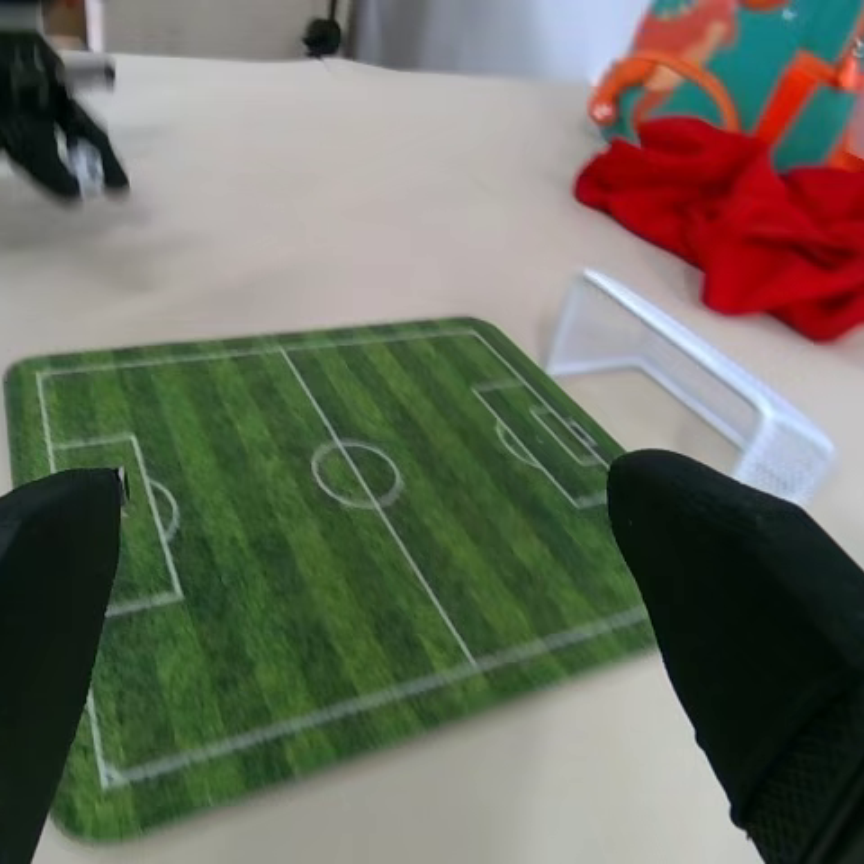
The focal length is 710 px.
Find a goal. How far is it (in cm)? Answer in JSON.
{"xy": [686, 387], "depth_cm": 35.3}
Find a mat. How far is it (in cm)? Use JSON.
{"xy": [319, 539], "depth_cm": 24.2}
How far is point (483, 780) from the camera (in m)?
0.182
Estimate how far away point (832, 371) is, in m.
0.402
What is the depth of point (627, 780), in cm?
18.6
